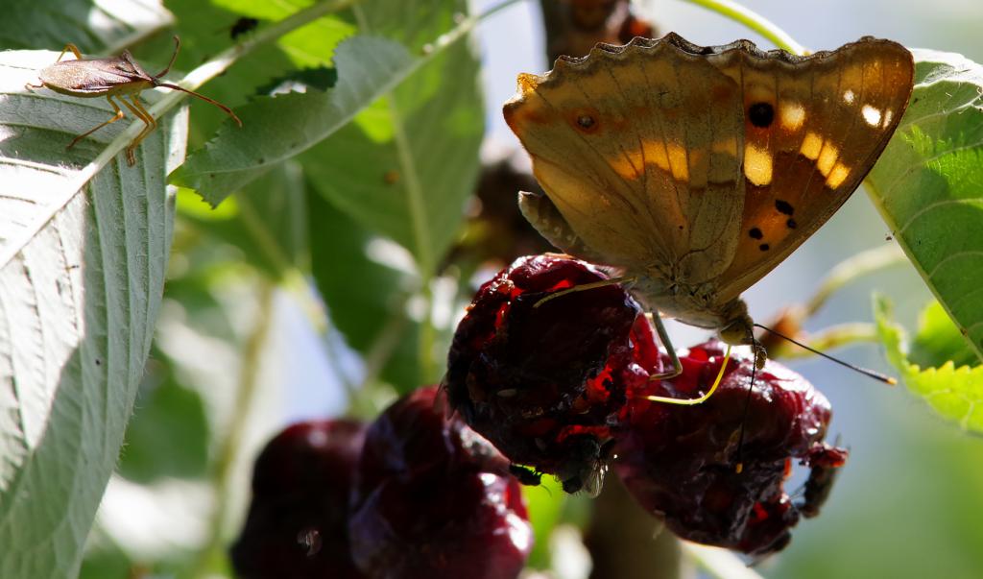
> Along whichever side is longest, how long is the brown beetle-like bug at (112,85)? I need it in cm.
1.8 cm
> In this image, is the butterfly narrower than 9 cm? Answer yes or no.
Yes
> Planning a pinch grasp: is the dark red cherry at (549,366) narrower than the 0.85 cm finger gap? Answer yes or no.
No
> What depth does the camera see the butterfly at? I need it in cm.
16.7 cm
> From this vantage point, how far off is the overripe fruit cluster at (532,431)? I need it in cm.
15.5 cm
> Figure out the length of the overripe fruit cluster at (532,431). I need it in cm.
5.4 cm
